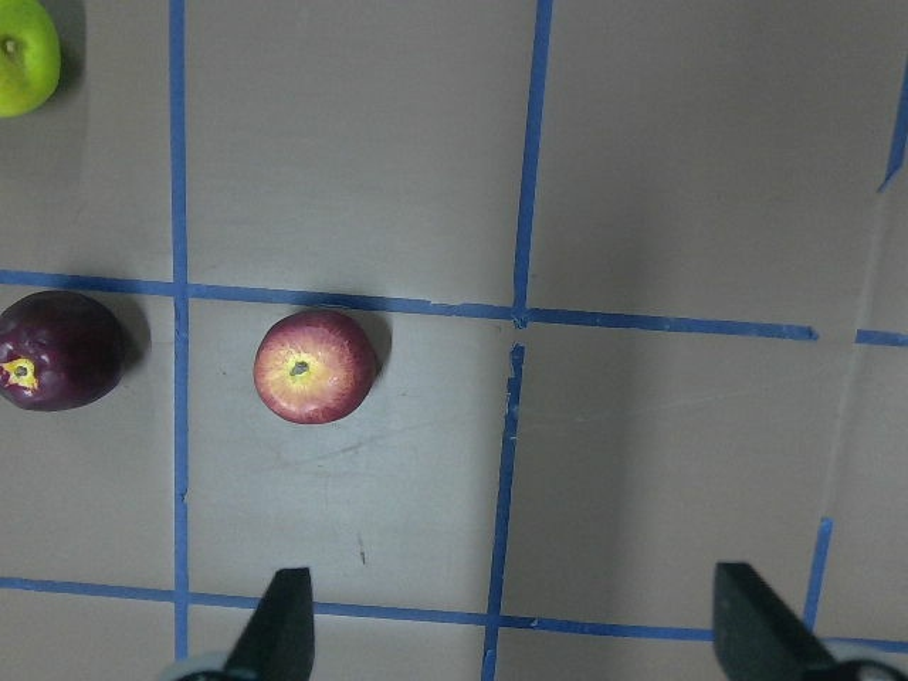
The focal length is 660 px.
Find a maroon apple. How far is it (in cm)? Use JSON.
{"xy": [56, 351], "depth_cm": 40.2}
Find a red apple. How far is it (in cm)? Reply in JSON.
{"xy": [315, 368], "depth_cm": 40.9}
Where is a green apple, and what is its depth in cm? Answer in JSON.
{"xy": [21, 53], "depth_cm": 39.3}
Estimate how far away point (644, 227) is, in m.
0.45
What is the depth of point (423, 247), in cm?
45.5
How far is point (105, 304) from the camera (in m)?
0.47
